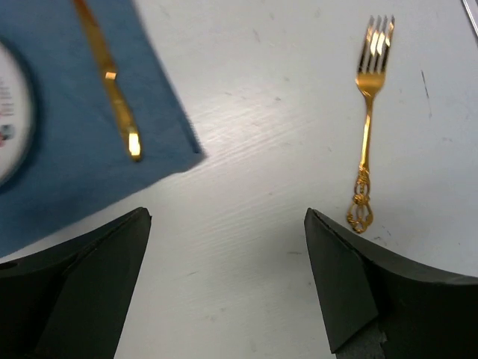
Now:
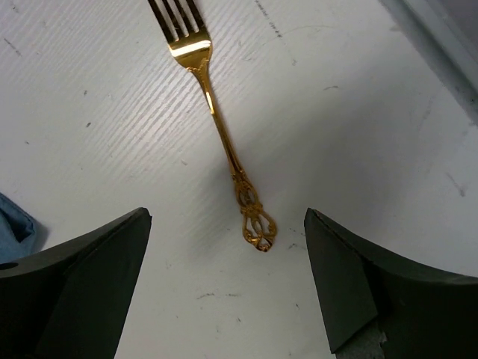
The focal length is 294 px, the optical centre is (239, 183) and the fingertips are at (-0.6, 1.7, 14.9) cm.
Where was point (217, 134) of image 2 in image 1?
[363, 139]
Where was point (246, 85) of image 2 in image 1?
[393, 116]
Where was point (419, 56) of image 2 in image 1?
out of view
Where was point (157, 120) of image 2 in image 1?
[326, 115]
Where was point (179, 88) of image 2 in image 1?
[351, 102]
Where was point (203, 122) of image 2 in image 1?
[355, 129]
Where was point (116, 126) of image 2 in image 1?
[296, 108]
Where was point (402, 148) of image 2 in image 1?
out of view
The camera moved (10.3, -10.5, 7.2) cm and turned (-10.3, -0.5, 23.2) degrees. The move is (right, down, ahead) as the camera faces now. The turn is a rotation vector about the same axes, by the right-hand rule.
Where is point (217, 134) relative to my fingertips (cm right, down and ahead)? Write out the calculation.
Same point in image 1: (363, 139)
Lens distortion: small
Corrected for the turn = (363, 139) rotated by (10.3, 0.5, -23.2) degrees = (333, 34)
Parallax in x = 333 - 217 = 116 px
Pixels from centre = 333 - 239 = 94 px
Depth = (focal length × move right - pixels from centre × move ahead) / parallax = (294 × 10.3 - 94 × 7.2) / 116 = (3028.2 - 676.8) / 116 = 2351.4 / 116 = 20.3 cm
Right of the camera = (x - centre x) × depth / focal length = (217 - 239) × 20.3 / 294 = -1.5 cm
Down from the camera = (y - centre y) × depth / focal length = (134 - 183) × 20.3 / 294 = -3.4 cm
From the fingertips = (right, down, depth) - fingertips = (-1.5, -3.4, 20.3) - (-0.6, 1.7, 14.9) = (-0.9, -5.1, 5.4) cm
Between the fingers? no
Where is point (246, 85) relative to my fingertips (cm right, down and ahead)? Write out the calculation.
Same point in image 1: (393, 116)
Lens distortion: small
Corrected for the turn = (393, 116) rotated by (10.3, 0.5, -23.2) degrees = (355, -4)
Parallax in x = 355 - 246 = 109 px
Pixels from centre = 355 - 239 = 116 px
Depth = (focal length × move right - pixels from centre × move ahead) / parallax = (294 × 10.3 - 116 × 7.2) / 109 = (3028.2 - 835.2) / 109 = 2193 / 109 = 20.1 cm
Right of the camera = (x - centre x) × depth / focal length = (246 - 239) × 20.1 / 294 = 0.5 cm
Down from the camera = (y - centre y) × depth / focal length = (85 - 183) × 20.1 / 294 = -6.7 cm
From the fingertips = (right, down, depth) - fingertips = (0.5, -6.7, 20.1) - (-0.6, 1.7, 14.9) = (1.1, -8.4, 5.2) cm
Between the fingers? no
